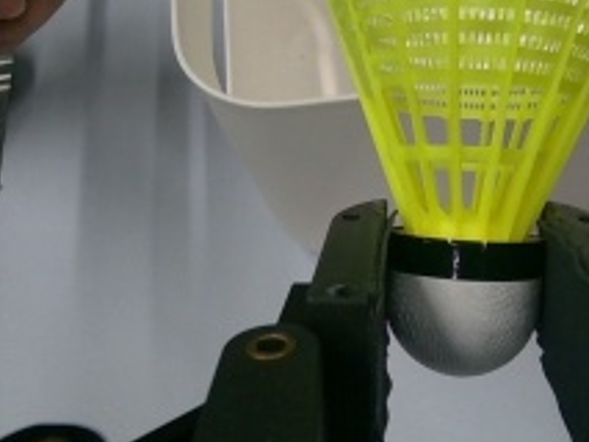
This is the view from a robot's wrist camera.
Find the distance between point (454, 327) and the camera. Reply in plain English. The camera sees point (454, 327) at a depth of 0.084 m.
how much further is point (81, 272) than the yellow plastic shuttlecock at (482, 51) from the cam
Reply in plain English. The additional distance from the camera to point (81, 272), beyond the yellow plastic shuttlecock at (482, 51), is 0.281 m.
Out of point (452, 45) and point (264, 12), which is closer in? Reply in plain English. Of point (452, 45) and point (264, 12), the lower depth value goes to point (452, 45).
